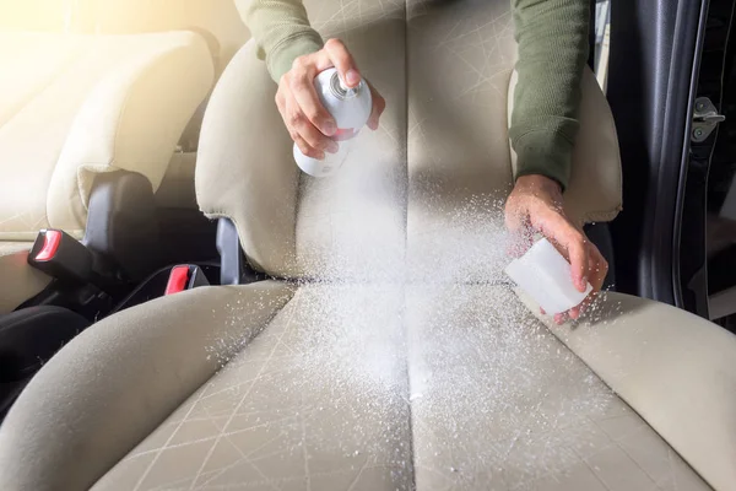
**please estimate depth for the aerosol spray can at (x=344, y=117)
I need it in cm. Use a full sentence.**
The camera sees the aerosol spray can at (x=344, y=117) at a depth of 93.2 centimetres.

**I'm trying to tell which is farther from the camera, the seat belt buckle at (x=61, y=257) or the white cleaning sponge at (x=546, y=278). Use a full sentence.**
Comparing the seat belt buckle at (x=61, y=257) with the white cleaning sponge at (x=546, y=278), the object at greater depth is the seat belt buckle.

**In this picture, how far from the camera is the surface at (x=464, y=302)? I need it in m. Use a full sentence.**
Relative to the camera, the surface at (x=464, y=302) sits at a depth of 1.023 metres.

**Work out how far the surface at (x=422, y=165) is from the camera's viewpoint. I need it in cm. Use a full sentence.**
From where the picture was taken, the surface at (x=422, y=165) is about 108.6 centimetres away.

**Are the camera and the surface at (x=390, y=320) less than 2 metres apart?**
Yep.

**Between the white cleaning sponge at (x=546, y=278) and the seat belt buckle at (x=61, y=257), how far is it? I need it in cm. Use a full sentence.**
The estimated distance from the white cleaning sponge at (x=546, y=278) to the seat belt buckle at (x=61, y=257) is 65.8 centimetres.

